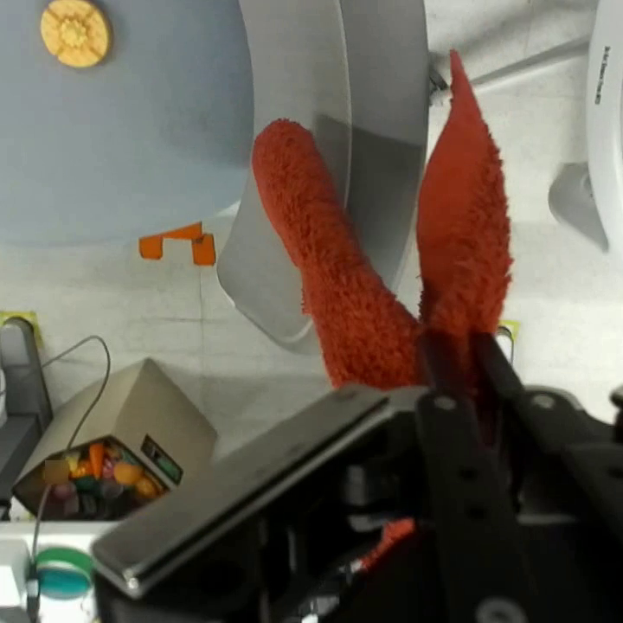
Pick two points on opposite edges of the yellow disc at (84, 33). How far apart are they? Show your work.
Actual span ≈ 7.2 cm
Endpoints: (41, 33), (109, 33)
Span in the image = 109 - 41 = 68 px
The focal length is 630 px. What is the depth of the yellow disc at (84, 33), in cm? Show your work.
Depth = focal length * actual span / span in the image = 630 * 7.2 / 68 = 66.7 cm
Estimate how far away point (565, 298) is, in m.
1.414
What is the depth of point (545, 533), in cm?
9.1
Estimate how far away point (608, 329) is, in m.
1.454
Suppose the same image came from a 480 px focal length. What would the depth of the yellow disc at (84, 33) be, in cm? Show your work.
Depth = focal length * actual span / span in the image = 480 * 7.2 / 68 = 50.8 cm
